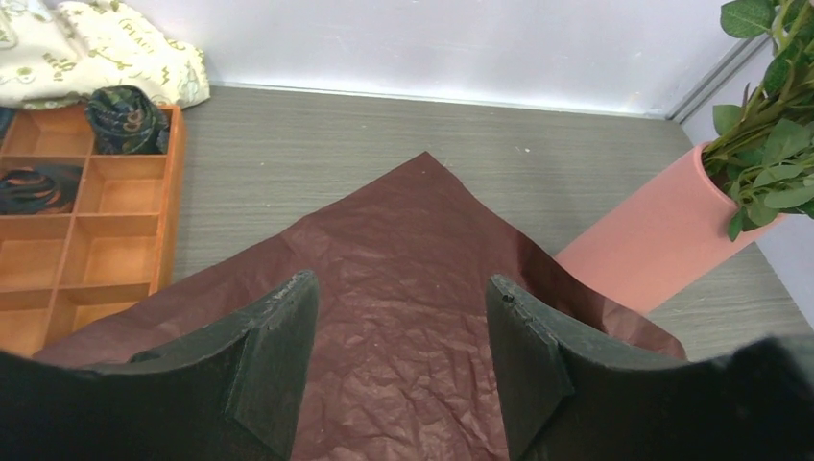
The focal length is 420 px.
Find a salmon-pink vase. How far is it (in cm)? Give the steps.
Location: (657, 242)
Opposite edges: (634, 194), (698, 278)
Size in the image = √((698 − 634)² + (278 − 194)²) = 106 px
Physical size ≈ 9.8 cm
Depth = focal length × physical size / size in the image = 420 × 9.8 / 106 = 38.8 cm
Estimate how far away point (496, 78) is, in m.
0.73
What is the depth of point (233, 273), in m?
0.46
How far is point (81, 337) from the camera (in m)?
0.37
